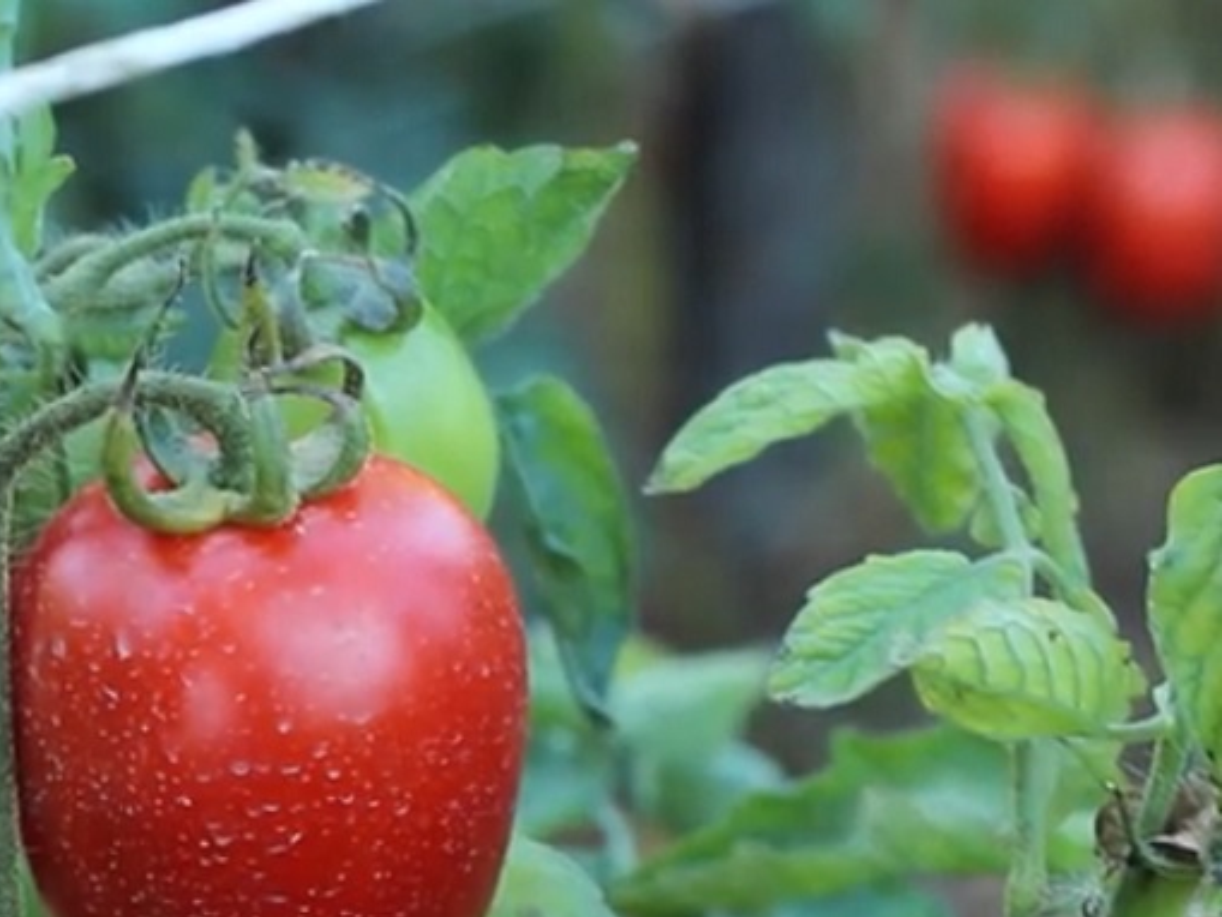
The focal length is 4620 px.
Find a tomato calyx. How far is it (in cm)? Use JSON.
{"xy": [236, 452], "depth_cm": 53.9}
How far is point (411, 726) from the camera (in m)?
0.549
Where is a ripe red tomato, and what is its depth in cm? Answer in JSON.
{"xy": [270, 754], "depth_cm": 54.4}
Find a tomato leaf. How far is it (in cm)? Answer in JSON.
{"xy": [860, 829], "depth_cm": 72.4}
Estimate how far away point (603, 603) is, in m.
0.676
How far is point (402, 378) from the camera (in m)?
0.582
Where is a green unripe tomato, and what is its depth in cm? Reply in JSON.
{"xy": [430, 406], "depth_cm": 58.4}
